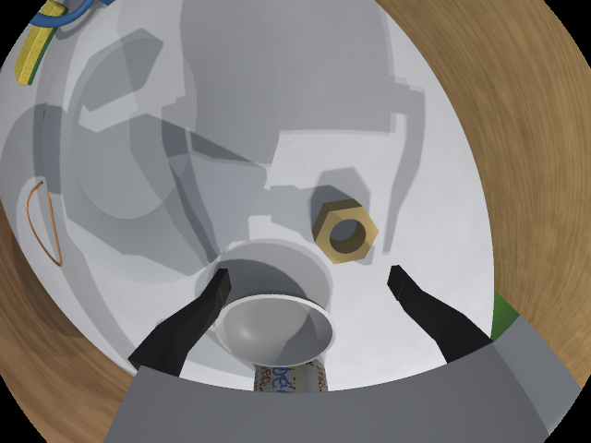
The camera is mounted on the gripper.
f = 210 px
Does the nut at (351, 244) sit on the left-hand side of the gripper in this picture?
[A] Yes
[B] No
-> [B]
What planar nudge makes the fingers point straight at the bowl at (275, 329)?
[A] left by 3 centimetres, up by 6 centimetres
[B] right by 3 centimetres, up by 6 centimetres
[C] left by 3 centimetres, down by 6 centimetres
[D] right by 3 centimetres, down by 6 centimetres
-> [C]
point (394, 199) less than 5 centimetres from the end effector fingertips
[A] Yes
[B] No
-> [B]
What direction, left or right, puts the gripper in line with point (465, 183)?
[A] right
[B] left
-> [A]
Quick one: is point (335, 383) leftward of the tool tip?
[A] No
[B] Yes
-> [A]
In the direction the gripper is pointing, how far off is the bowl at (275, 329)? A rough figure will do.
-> 1 centimetre
